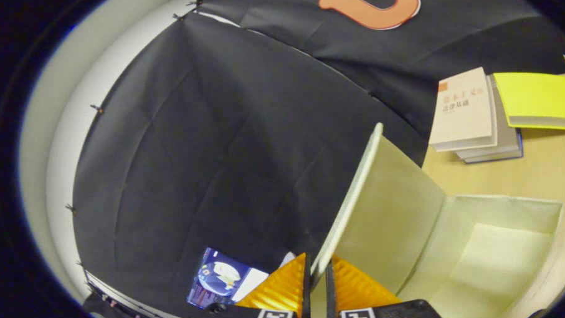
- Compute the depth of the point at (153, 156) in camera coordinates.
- 77.9cm
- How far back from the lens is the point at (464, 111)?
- 31.5cm
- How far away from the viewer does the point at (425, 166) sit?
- 51.5cm
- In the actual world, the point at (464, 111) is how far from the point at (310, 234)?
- 82.5cm
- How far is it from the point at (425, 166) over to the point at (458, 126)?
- 23.5cm
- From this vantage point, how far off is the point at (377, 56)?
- 61.5cm
